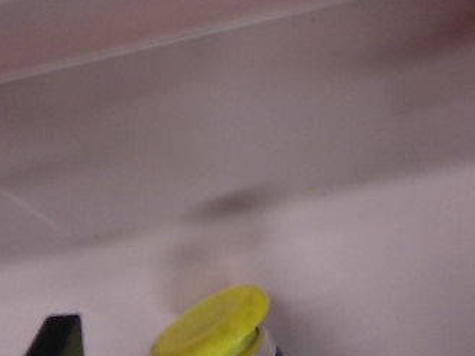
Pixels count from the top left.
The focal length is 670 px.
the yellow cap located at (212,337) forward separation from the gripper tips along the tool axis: 0.018 metres
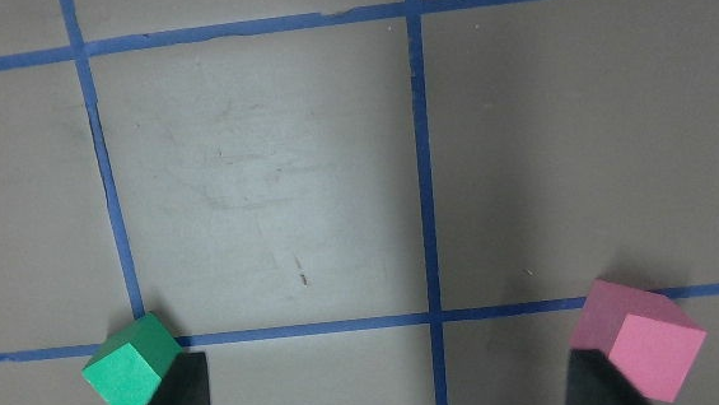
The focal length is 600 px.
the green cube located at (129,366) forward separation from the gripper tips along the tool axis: 0.255 metres
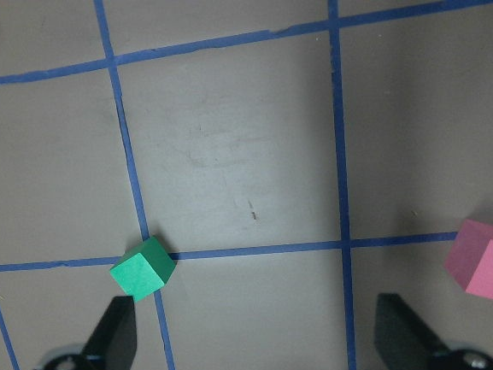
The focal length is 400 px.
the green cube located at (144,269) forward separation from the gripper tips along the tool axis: 0.275 metres
